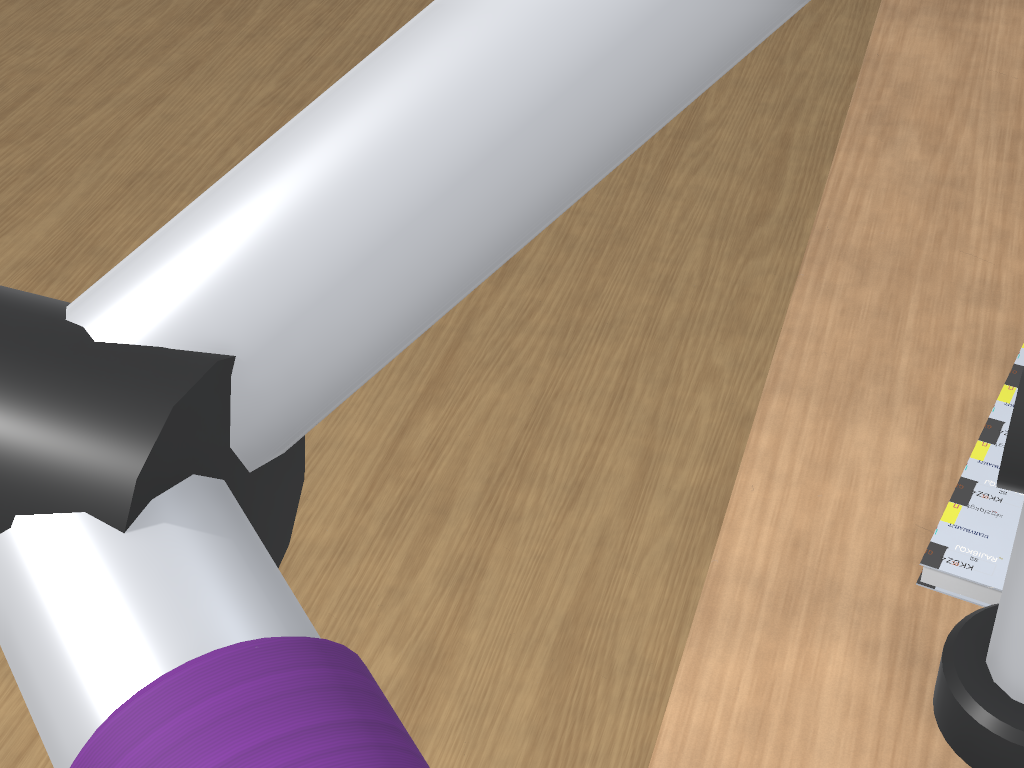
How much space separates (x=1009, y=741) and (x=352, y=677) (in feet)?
1.434

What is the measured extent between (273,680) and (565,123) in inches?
4.69

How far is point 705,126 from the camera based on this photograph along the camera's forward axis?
2758mm

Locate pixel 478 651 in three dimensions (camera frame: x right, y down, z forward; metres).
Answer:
(-0.039, 0.312, 1.772)

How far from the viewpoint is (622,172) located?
103.78 inches

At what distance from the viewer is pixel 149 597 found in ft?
0.812

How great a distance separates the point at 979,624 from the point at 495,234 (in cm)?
43.3

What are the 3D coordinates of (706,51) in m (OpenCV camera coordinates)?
(0.038, -0.065, 0.297)

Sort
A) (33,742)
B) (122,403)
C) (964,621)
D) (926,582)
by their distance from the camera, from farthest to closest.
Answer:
(33,742) → (926,582) → (964,621) → (122,403)

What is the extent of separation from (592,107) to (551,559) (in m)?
1.623

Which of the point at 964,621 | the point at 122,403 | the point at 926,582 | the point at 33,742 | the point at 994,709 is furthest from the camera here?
the point at 33,742

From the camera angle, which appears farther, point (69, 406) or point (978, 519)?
point (978, 519)

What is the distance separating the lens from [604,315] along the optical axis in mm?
2299

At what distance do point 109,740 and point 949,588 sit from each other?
553mm

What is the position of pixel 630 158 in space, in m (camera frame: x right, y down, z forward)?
(0.209, -0.397, 2.674)

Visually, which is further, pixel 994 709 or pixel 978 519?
pixel 978 519

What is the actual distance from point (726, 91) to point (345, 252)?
8.767ft

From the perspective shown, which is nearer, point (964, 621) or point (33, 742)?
point (964, 621)

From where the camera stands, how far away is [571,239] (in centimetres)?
247.0

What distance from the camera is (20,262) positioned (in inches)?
97.01

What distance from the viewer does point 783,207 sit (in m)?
2.529

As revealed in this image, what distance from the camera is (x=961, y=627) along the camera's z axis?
2.134 feet

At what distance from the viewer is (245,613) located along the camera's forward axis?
249 millimetres
